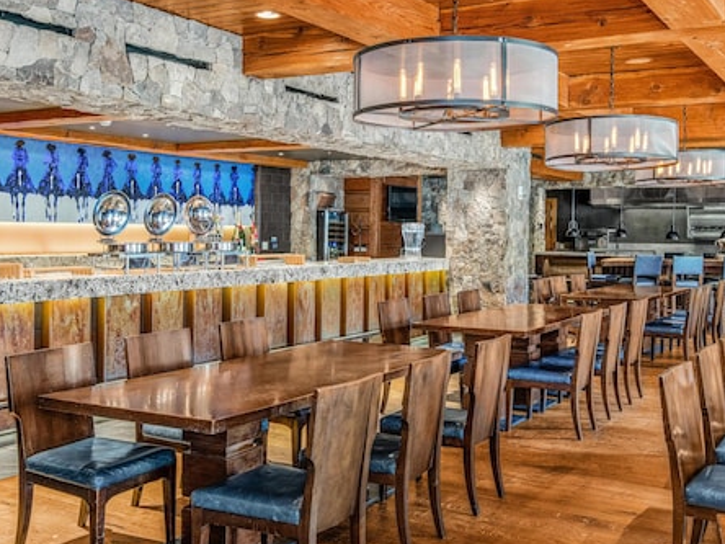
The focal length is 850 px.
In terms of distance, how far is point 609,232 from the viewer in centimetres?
1603

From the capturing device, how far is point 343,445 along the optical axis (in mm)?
3069

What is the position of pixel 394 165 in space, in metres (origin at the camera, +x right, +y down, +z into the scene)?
(0.49, -1.63, 13.00)

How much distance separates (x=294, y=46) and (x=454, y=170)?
5763mm

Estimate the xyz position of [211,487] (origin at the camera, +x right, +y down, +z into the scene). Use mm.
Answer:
(-565, 806, 3161)

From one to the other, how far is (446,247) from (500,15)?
6469 millimetres

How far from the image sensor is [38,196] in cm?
1075

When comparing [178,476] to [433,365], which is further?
[178,476]

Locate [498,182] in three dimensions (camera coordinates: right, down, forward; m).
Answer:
(1.81, -1.19, 11.21)

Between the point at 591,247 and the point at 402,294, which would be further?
the point at 591,247

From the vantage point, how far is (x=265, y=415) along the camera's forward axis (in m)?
3.23

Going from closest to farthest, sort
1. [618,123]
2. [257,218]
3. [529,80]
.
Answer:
[529,80] < [618,123] < [257,218]

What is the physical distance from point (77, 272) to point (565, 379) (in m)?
4.23

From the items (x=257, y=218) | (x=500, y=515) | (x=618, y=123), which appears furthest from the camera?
(x=257, y=218)

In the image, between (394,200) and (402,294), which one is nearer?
(402,294)

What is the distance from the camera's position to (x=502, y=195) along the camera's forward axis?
1119 centimetres

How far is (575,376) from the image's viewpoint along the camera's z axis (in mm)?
5510

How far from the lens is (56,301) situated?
19.7 ft

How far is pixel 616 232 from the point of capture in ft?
50.4

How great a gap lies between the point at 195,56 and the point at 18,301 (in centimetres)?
207

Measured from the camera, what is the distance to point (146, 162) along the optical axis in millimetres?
12191

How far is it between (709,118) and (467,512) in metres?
7.40

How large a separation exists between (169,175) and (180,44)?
6924mm
